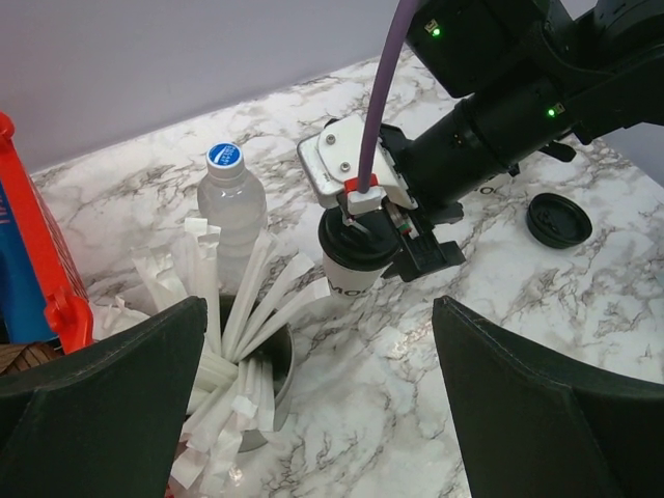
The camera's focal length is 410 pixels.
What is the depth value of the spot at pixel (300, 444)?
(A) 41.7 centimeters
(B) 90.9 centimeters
A

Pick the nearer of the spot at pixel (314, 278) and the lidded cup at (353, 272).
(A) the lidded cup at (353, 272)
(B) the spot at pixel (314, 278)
A

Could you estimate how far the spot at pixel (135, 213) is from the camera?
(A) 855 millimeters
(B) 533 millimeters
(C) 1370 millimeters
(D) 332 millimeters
B

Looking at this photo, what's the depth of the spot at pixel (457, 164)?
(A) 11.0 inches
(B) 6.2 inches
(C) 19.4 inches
A

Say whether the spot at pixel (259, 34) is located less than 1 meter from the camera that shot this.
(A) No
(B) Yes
B

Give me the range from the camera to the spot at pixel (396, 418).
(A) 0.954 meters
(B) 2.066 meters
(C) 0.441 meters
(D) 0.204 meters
C

